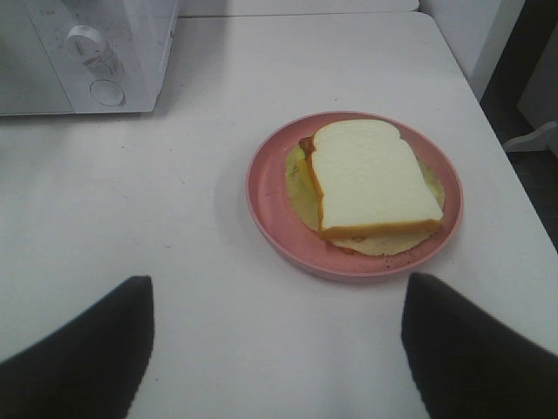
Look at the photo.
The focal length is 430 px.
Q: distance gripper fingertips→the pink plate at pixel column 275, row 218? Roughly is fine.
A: Around 31cm.
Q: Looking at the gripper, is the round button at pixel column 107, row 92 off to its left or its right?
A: Left.
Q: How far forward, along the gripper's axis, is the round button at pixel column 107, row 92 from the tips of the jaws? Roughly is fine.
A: Around 40cm.
